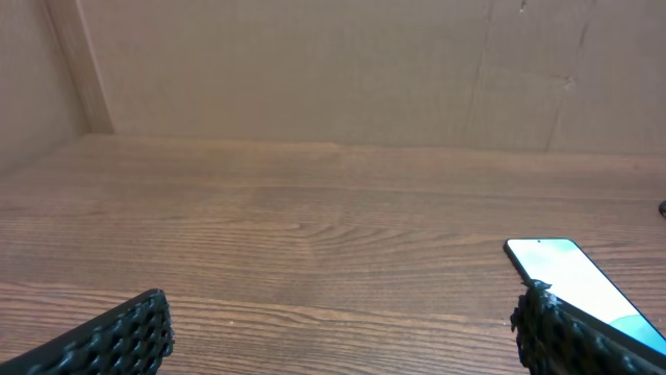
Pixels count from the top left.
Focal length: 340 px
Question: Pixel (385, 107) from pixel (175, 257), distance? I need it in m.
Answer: 0.405

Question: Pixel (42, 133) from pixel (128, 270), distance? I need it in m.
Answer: 0.419

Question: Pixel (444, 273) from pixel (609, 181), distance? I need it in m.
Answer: 0.341

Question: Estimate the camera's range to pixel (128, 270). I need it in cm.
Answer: 34.2

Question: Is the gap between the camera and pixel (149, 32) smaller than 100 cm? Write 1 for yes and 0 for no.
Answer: 1

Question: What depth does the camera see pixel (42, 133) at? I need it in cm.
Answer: 58.0

